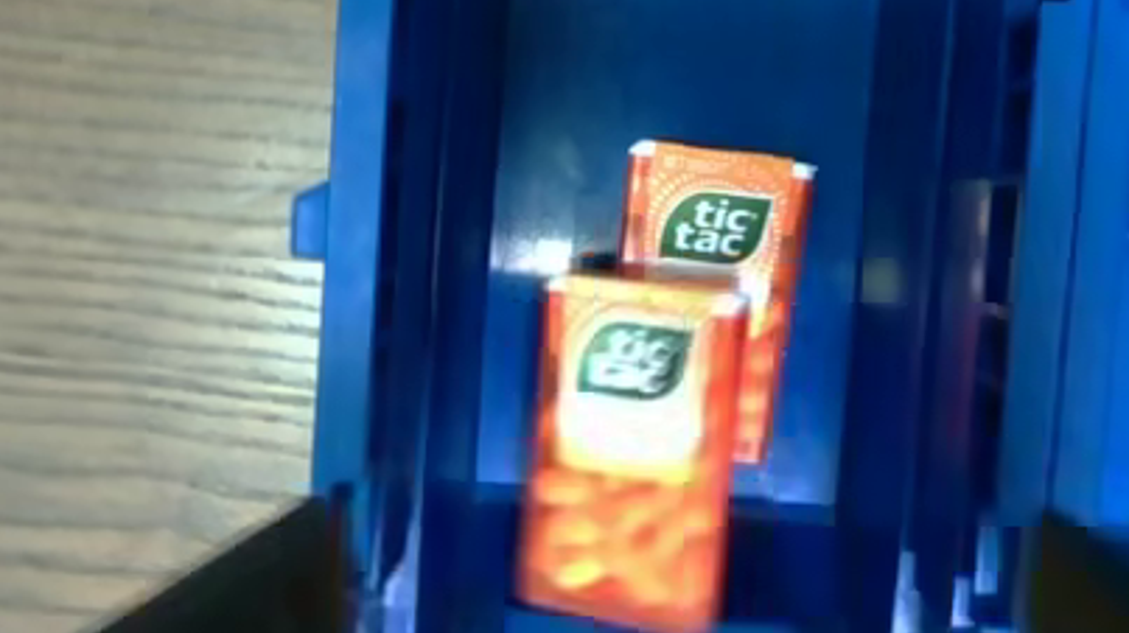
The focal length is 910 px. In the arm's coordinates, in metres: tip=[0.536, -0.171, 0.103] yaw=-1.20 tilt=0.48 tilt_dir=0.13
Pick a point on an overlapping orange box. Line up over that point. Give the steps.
Overlapping orange box: pixel (623, 455)
Spot straight below the gripper: (645, 437)
Gap right in the image ≈ -0.003 m
Gap up in the image ≈ -0.003 m
Image right, in the arm's axes = (cos(yaw), sin(yaw)) = (cos(-1.20), sin(-1.20)) = (0.362, -0.932)
Image up, in the arm's axes = (-sin(yaw), cos(yaw)) = (0.932, 0.362)
Move = gap right × image right + gap up × image up = -0.003 × (0.362, -0.932) + (-0.003) × (0.932, 0.362) = (-0.004, 0.002) m
Target = tip + move = (0.536, -0.171) + (-0.004, 0.002) = (0.532, -0.169) m
Length of the move = √((-0.004)² + 0.002²) = 0.004 m
Lined up already (within 0.02 m)? 0.004 < 0.02, so yes
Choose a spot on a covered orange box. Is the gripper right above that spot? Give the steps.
Covered orange box: pixel (726, 225)
Spot straight below the gripper: (645, 437)
Gap right in the image ≈ 0.016 m
Gap up in the image ≈ 0.037 m
Image right, in the arm's axes = (cos(yaw), sin(yaw)) = (cos(-1.20), sin(-1.20)) = (0.362, -0.932)
Image up, in the arm's axes = (-sin(yaw), cos(yaw)) = (0.932, 0.362)
Move = gap right × image right + gap up × image up = 0.016 × (0.362, -0.932) + 0.037 × (0.932, 0.362) = (0.040, -0.002) m
Target = tip + move = (0.536, -0.171) + (0.040, -0.002) = (0.576, -0.173) m
Length of the move = √(0.040² + (-0.002)²) = 0.040 m
Lined up (within 0.02 m)? 0.040 ≥ 0.02, so no
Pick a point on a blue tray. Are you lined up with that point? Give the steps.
Blue tray: pixel (379, 141)
Spot straight below the gripper: (645, 437)
Gap right in the image ≈ -0.034 m
Gap up in the image ≈ 0.045 m
Image right, in the arm's axes = (cos(yaw), sin(yaw)) = (cos(-1.20), sin(-1.20)) = (0.362, -0.932)
Image up, in the arm's axes = (-sin(yaw), cos(yaw)) = (0.932, 0.362)
Move = gap right × image right + gap up × image up = -0.034 × (0.362, -0.932) + 0.045 × (0.932, 0.362) = (0.030, 0.048) m
Target = tip + move = (0.536, -0.171) + (0.030, 0.048) = (0.566, -0.123) m
Length of the move = √(0.030² + 0.048²) = 0.057 m
Lined up (within 0.02 m)? 0.057 ≥ 0.02, so no
